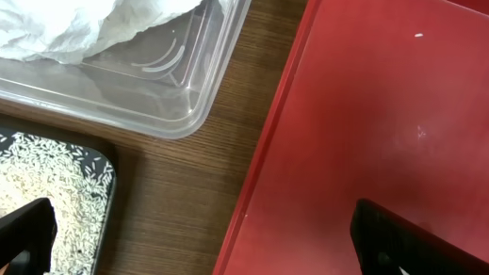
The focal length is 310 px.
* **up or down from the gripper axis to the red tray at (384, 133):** down
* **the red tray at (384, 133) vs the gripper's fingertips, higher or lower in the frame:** higher
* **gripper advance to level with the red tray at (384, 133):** 0.164 metres
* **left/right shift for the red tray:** 0.161 metres to the right
